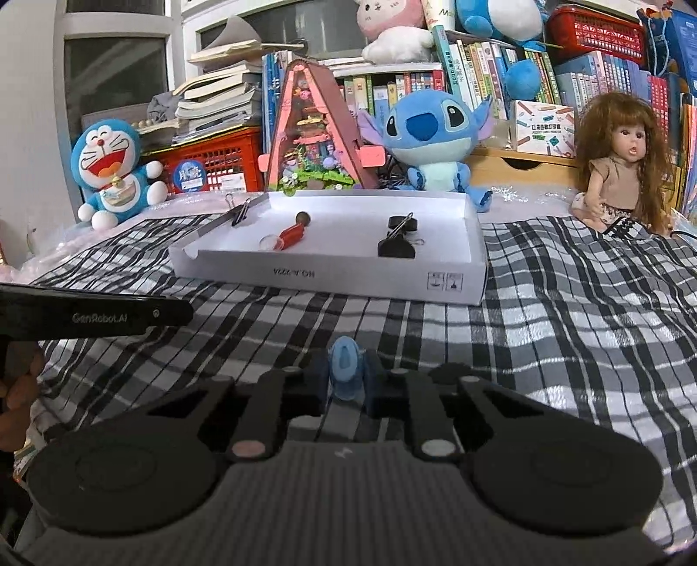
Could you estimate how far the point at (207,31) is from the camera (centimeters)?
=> 72.0 centimeters.
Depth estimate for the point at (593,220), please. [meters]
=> 0.362 meters.
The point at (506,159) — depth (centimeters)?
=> 49.7 centimeters.
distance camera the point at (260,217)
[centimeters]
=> 45.3 centimeters.
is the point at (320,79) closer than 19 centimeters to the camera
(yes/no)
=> No.
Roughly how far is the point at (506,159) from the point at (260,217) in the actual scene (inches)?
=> 16.8 inches.
